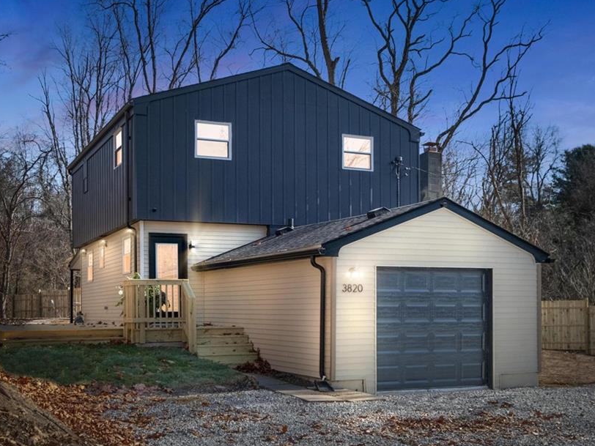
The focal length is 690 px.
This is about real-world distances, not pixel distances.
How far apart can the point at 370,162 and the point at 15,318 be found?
1750cm

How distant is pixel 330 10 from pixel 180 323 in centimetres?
1773

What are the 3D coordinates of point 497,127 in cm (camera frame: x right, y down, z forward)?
(852, -408, 2946)

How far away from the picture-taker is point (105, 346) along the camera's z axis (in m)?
14.7

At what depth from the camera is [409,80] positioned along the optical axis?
29.0 metres

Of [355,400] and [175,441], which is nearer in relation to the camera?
[175,441]

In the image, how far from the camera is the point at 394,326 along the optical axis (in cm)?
1292

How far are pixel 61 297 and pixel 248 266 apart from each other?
1729 centimetres

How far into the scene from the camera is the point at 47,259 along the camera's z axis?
33340mm

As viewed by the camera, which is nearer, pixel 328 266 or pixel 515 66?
pixel 328 266

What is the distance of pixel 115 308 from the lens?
63.4 ft

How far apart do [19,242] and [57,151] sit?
4.60 metres

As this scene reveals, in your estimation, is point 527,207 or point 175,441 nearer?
point 175,441

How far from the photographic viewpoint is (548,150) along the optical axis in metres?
31.9

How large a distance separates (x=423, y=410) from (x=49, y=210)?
26.5 metres

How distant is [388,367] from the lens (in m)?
12.8

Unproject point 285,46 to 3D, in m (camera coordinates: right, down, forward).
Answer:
(-0.52, -7.60, 29.65)

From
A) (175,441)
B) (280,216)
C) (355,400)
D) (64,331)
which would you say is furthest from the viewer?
(280,216)

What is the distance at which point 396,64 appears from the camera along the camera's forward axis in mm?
28926

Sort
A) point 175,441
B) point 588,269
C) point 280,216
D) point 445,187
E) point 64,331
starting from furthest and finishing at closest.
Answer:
point 445,187 > point 588,269 > point 280,216 > point 64,331 > point 175,441

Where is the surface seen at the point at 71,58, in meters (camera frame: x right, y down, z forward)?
(-10.67, -7.75, 32.32)

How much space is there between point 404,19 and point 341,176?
12137mm

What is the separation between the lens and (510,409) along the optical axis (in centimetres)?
1062
